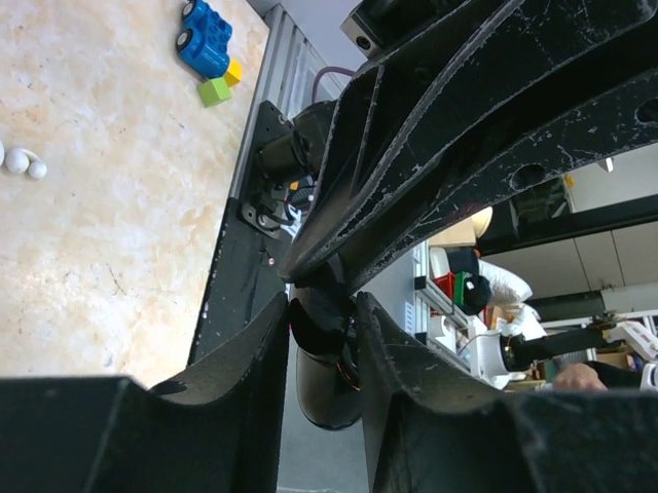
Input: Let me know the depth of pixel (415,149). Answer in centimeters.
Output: approx. 12.5 cm
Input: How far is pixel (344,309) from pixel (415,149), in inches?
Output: approx. 2.1 in
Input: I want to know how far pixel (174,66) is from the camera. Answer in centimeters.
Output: approx. 49.9 cm
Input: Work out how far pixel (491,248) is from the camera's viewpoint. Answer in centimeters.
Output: approx. 425.1 cm
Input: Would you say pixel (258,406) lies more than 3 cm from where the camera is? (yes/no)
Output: yes
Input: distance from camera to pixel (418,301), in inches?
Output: approx. 36.8 in
